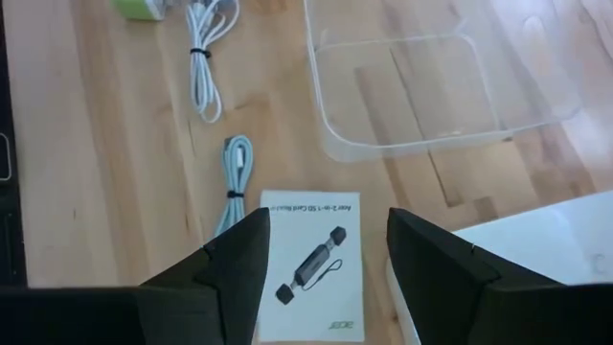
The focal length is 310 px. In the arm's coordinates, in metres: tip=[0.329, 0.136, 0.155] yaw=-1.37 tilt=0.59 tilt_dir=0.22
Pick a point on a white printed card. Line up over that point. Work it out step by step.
White printed card: at (311, 273)
Where the gripper would land: (319, 237)
Gap right in the image ≈ -0.006 m
Gap up in the image ≈ -0.029 m
Image right, in the arm's axes = (cos(yaw), sin(yaw)) = (cos(-1.37), sin(-1.37)) = (0.199, -0.980)
Image up, in the arm's axes = (-sin(yaw), cos(yaw)) = (0.980, 0.199)
Move = gap right × image right + gap up × image up = -0.006 × (0.199, -0.980) + (-0.029) × (0.980, 0.199) = (-0.030, 0.000) m
Goal = tip + move = (0.329, 0.136) + (-0.030, 0.000) = (0.299, 0.136) m
Length of the move = √((-0.030)² + 0.000²) = 0.030 m
Lined up to begin with (within 0.02 m)? 0.030 ≥ 0.02, so no
